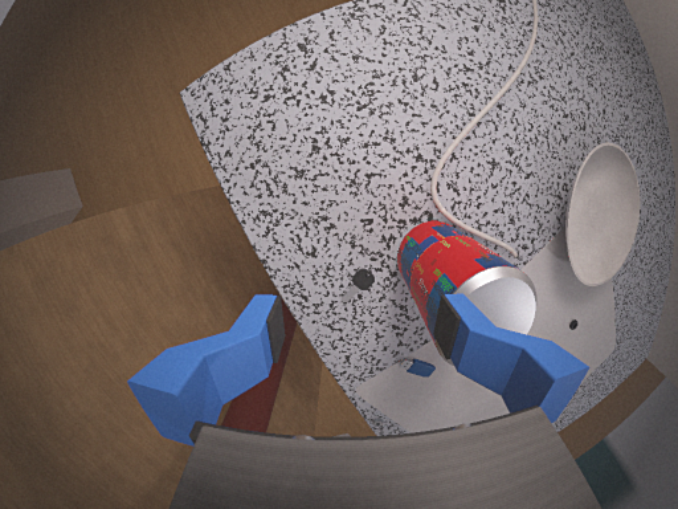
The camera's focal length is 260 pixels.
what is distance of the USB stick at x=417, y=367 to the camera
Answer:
271 millimetres from the camera.
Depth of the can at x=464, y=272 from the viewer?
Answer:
Roughly 124 millimetres.
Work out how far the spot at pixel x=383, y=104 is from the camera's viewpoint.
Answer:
It's about 196 millimetres away.
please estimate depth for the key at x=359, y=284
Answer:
Approximately 244 millimetres.
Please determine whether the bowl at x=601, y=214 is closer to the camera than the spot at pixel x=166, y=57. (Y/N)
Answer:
Y.
